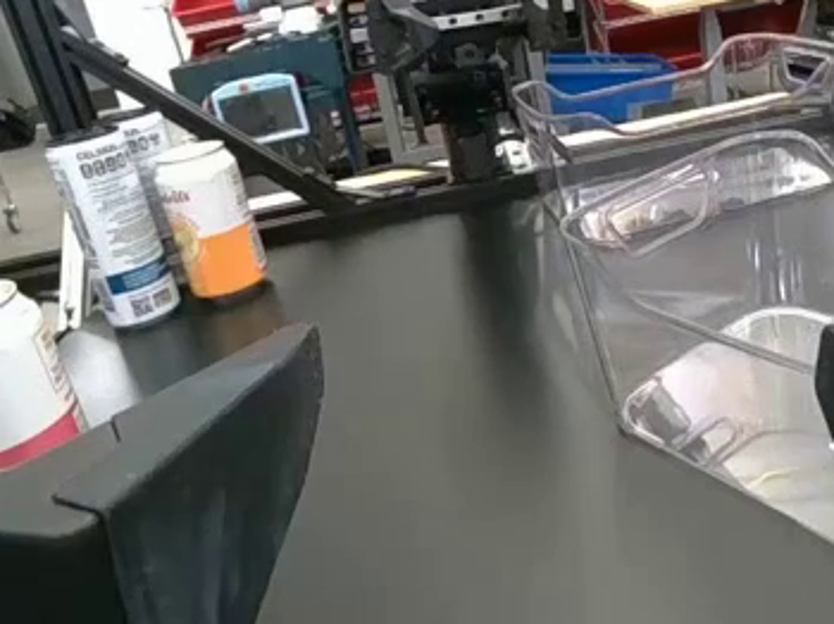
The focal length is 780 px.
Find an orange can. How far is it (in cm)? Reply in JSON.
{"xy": [201, 189], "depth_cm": 59.1}
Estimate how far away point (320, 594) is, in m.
0.315
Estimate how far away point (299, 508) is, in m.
0.369
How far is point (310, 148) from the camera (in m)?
2.282
